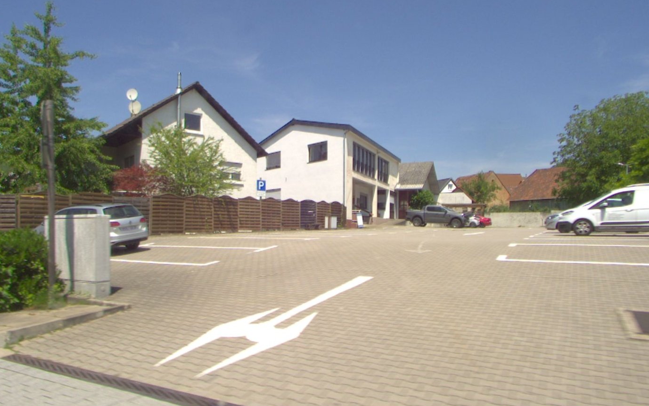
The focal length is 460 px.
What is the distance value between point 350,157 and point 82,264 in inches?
1133

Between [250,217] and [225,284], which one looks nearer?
[225,284]

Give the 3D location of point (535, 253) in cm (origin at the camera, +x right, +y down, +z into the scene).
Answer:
(453, 107, 1034)

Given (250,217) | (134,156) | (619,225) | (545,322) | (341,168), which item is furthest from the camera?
(341,168)

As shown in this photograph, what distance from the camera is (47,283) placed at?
7360 millimetres

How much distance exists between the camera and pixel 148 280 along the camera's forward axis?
29.7 ft

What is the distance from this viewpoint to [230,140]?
3043 cm

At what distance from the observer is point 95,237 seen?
7575 millimetres

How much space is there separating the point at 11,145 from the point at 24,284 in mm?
17633

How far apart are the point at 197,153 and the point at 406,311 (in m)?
18.9

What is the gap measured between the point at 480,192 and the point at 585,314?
6223 cm

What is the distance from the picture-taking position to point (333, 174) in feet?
117

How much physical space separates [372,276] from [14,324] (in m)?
5.81

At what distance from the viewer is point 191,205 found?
856 inches

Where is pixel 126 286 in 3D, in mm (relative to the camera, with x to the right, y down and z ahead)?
(-3779, 1523, 8479)

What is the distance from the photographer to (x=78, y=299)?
722 centimetres

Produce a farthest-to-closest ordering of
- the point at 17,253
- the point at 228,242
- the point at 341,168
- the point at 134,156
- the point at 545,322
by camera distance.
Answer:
the point at 341,168 > the point at 134,156 > the point at 228,242 > the point at 17,253 > the point at 545,322

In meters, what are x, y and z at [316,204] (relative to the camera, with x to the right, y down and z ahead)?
(-0.60, 0.12, 30.36)

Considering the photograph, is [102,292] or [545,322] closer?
[545,322]

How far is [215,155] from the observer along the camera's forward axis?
2479 centimetres

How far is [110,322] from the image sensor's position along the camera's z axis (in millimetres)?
6116

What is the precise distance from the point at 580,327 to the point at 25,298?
792 centimetres

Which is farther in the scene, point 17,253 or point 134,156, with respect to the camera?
point 134,156
